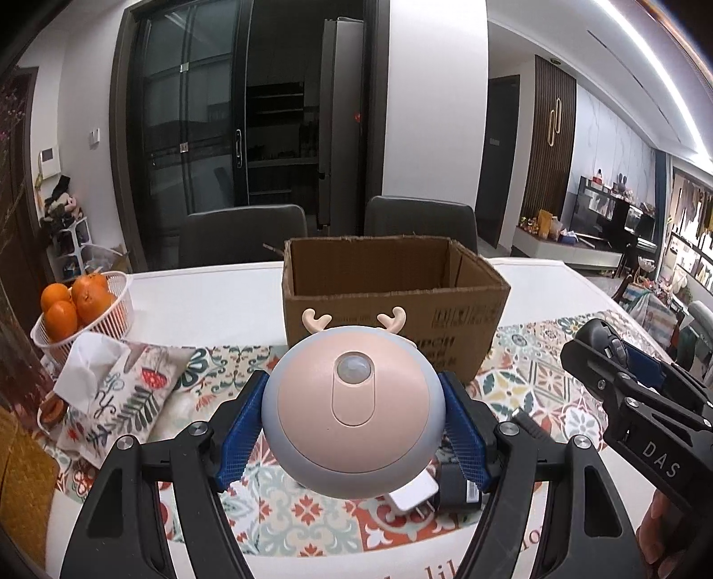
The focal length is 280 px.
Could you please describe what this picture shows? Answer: A black gripper holds a round pink and white device with little antlers above a dining table with a patterned cover, an open box and other items on it, in a home interior.
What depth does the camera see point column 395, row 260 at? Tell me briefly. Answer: I'd say 14.6 inches.
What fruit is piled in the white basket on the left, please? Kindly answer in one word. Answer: Oranges
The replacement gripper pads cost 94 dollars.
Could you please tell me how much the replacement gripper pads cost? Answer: The replacement gripper pads cost 94 dollars.
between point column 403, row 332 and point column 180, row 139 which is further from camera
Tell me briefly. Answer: Point column 180, row 139 is the farther one.
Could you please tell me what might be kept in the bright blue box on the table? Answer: The box on the table is actually brown, not blue, and its contents can't be seen.
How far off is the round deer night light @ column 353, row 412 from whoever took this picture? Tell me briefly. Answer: About 3.1 inches.
